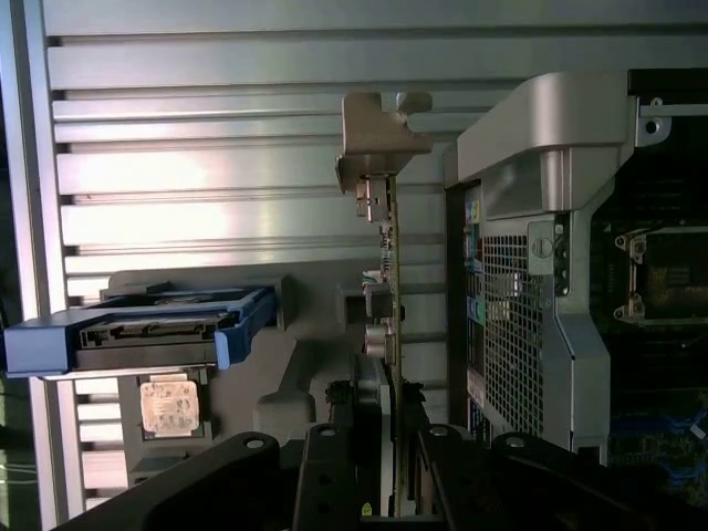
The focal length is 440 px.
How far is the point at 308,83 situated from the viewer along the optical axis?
33.3 cm

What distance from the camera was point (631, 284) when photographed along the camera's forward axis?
330mm

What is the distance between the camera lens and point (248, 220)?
13.38 inches

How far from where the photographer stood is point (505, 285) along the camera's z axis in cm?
25.5

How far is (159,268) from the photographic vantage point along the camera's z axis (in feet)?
1.120

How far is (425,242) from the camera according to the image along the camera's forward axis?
0.345 meters

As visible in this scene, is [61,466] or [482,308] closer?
[482,308]

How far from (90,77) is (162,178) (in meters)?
0.093

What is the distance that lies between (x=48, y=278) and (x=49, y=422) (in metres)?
0.116

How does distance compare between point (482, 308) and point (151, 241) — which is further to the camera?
point (151, 241)

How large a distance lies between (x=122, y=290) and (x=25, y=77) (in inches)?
7.25

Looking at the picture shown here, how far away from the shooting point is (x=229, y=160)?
0.336 meters

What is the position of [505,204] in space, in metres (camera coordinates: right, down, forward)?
(0.087, -0.038, 0.248)

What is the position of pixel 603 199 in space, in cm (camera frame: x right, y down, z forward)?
(11.1, -3.2, 19.2)

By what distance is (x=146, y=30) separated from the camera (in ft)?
1.075

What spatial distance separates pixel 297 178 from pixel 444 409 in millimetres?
218

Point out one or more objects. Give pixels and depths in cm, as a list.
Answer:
- metal bracket [376, 133]: 12.8 cm

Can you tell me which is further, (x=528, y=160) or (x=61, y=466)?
(x=61, y=466)
